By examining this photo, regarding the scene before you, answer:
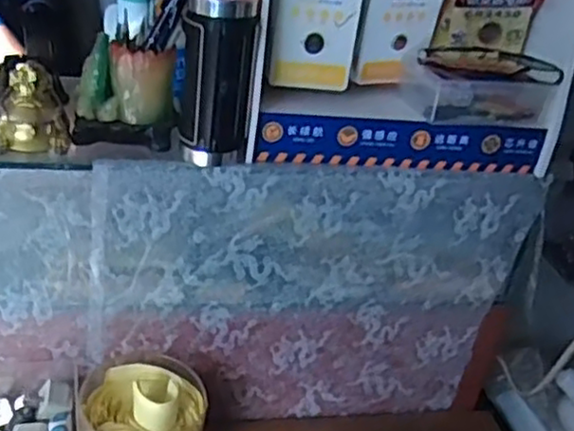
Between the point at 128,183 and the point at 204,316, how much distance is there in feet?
0.578

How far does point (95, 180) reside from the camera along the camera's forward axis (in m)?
0.643

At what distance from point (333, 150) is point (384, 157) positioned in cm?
5.4

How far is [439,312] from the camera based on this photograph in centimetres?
81.8

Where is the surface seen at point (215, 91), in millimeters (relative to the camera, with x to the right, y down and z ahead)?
(-64, -111, 634)

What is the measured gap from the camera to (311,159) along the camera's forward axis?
70.5cm

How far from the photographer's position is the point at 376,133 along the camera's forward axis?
2.321 ft

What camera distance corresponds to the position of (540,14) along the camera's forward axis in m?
0.761

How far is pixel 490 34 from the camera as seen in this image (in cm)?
76.9

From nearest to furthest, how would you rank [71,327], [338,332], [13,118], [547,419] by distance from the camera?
1. [13,118]
2. [71,327]
3. [338,332]
4. [547,419]

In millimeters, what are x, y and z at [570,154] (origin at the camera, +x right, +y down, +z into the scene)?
(583, -125, 1508)

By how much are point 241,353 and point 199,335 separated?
0.182 feet

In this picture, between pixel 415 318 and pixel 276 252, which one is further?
pixel 415 318

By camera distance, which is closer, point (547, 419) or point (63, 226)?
point (63, 226)

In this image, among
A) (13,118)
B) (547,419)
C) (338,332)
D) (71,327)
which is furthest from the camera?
(547,419)

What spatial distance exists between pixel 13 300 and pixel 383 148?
39.9cm

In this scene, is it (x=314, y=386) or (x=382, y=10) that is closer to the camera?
(x=382, y=10)

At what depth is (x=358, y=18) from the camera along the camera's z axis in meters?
0.699

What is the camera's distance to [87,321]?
2.336ft

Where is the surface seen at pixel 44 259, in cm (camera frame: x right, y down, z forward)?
(-23.6, 4.3, 66.9)

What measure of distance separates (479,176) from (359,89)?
0.500ft

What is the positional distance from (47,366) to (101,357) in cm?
5.8

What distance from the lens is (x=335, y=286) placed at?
76.5 cm
